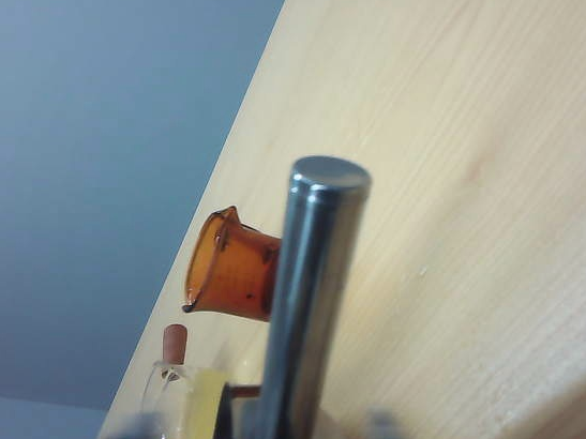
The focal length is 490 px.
Between pixel (107, 193) and pixel (303, 300), the one that lies farther from the camera is pixel (107, 193).
Between pixel (48, 261) and pixel (581, 307), the one that lies farther from the camera is pixel (48, 261).
Between pixel (259, 228) and pixel (405, 237), the one that lies farther from the camera is pixel (259, 228).
The depth at pixel (361, 55) is 32 cm.
Going straight from pixel (361, 55) to pixel (581, 307) covers 23 cm.
